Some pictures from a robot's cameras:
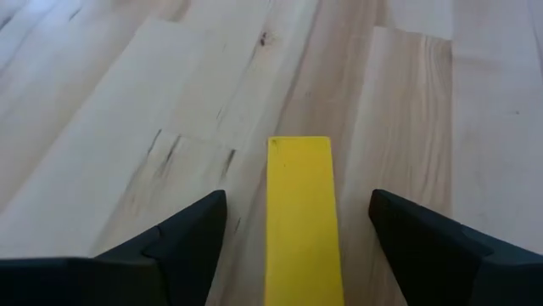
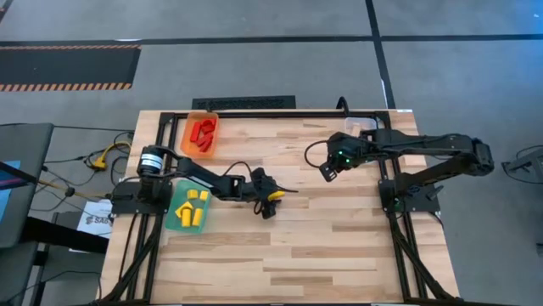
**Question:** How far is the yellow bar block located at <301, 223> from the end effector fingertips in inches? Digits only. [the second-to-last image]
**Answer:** 0.9

